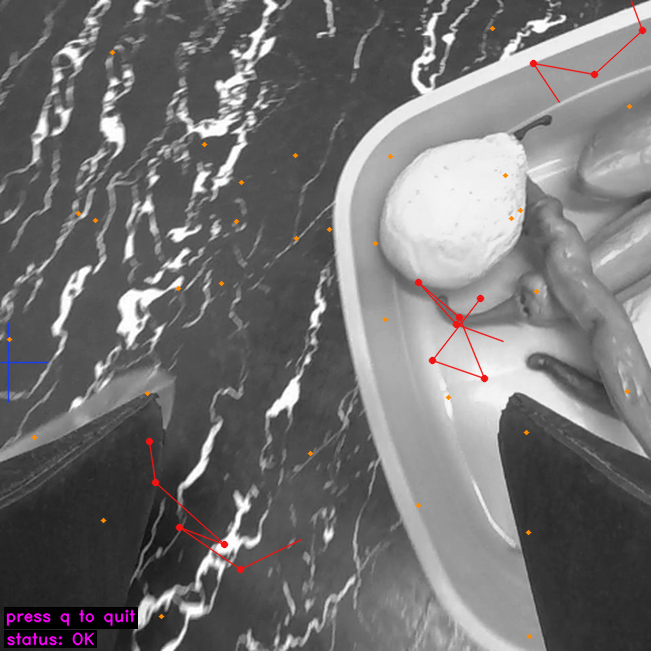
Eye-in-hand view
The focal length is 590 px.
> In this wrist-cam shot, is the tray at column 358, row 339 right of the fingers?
yes
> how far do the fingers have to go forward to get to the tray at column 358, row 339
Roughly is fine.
10 cm more.
